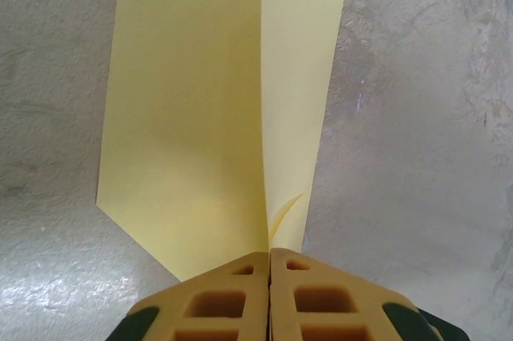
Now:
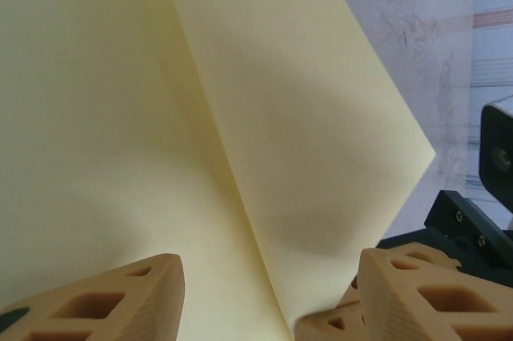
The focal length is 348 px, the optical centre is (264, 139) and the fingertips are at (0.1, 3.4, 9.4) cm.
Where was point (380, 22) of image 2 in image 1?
[459, 99]
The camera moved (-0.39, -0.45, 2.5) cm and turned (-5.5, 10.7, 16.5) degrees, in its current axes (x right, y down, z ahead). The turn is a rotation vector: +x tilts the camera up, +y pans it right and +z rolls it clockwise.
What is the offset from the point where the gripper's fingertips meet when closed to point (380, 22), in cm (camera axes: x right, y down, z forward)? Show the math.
In image 1: (459, 99)
Lens distortion: small, but there's too little parallax to triangulate reliably
Depth by eye ~ 25.2 cm
Right of the camera = (x - centre x) * depth / focal length = (380 - 264) * 25.2 / 348 = 8.4 cm
Down from the camera = (y - centre y) * depth / focal length = (22 - 139) * 25.2 / 348 = -8.5 cm
Offset = (right, down, depth) - fingertips = (8.4, -8.5, 25.2) - (0.1, 3.4, 9.4) = (8.3, -11.9, 15.8) cm
Would the fingertips close on that exact spot? no
